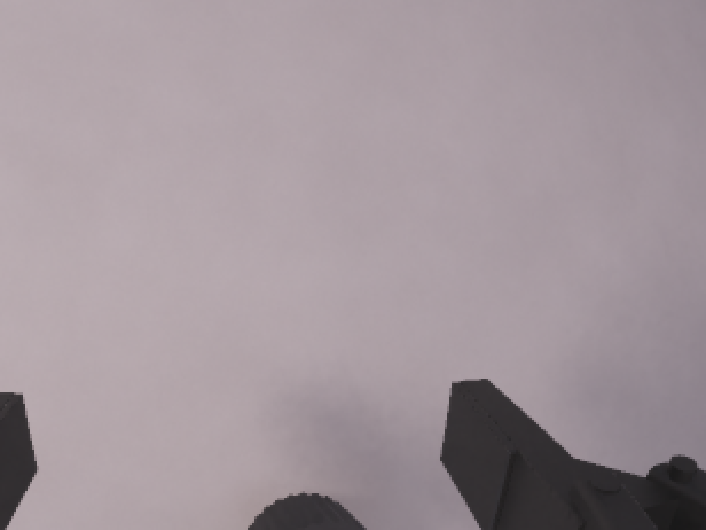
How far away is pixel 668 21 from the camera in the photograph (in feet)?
0.918

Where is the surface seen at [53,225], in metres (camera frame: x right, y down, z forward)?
(-0.096, -0.014, 0.160)

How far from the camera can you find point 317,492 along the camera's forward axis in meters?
0.183

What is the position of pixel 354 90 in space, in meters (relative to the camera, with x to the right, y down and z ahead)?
(0.002, -0.065, 0.201)

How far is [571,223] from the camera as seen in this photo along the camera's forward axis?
9.10 inches

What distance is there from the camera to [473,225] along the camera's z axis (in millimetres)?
213

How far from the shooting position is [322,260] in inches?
7.49

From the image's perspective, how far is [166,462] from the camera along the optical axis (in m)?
0.166

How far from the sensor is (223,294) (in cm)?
17.8

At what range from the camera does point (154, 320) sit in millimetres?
169

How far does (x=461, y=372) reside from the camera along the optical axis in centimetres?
20.6
